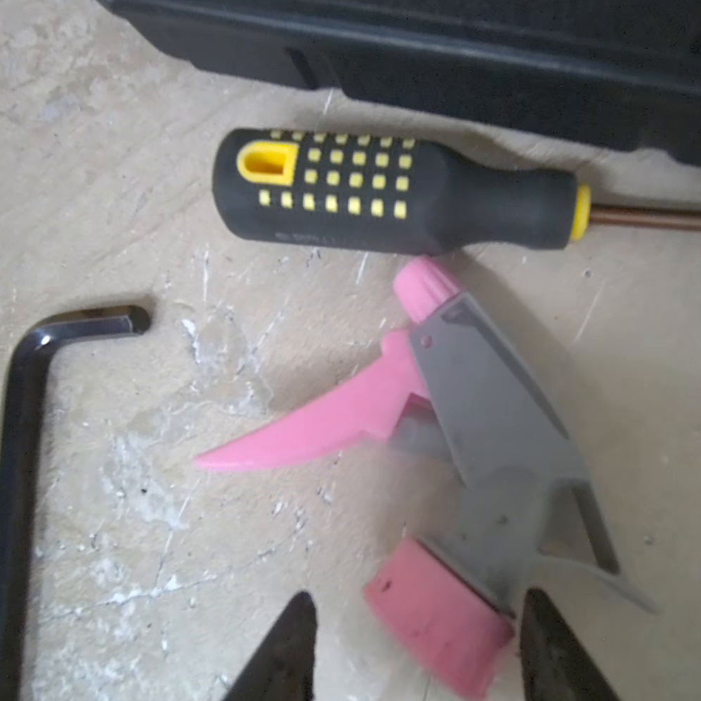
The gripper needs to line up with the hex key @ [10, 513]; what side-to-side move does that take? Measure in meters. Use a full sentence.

Measured left/right from the fingertips, the hex key @ [10, 513] sits 0.116 meters left.

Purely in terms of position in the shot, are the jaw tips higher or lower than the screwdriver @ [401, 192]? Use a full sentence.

The jaw tips are lower in the shot.

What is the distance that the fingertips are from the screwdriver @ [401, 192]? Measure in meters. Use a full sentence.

The separation between the fingertips and the screwdriver @ [401, 192] measures 0.088 meters.

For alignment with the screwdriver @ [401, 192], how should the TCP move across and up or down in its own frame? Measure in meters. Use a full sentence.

The alignment correction needed for the screwdriver @ [401, 192] in the end effector's frame is 0.004 meters left and 0.068 meters up.

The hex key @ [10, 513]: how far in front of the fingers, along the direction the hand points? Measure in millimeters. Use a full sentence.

The axial distance from the jaws to the hex key @ [10, 513] is 38 millimeters.

